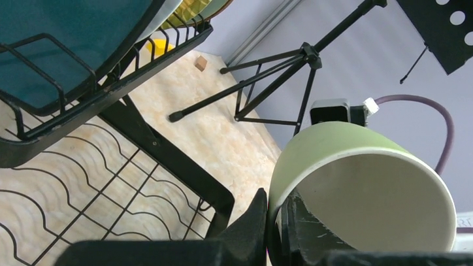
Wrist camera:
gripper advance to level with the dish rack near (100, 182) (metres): 0.132
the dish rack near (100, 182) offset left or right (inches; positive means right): -9.4
